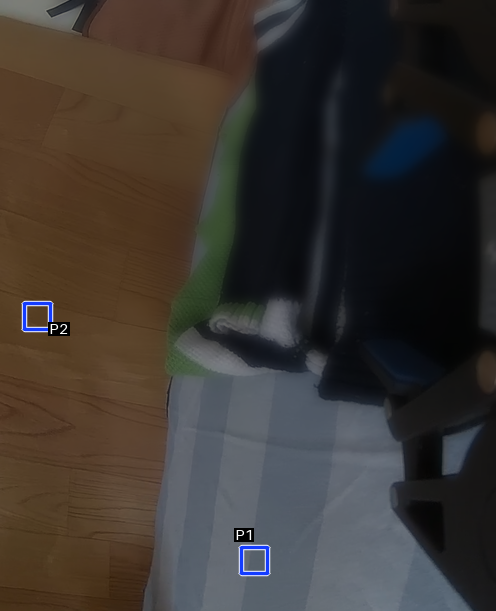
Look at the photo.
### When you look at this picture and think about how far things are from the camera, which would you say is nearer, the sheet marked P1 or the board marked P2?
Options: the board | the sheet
the sheet

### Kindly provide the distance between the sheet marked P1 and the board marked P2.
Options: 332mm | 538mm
332mm

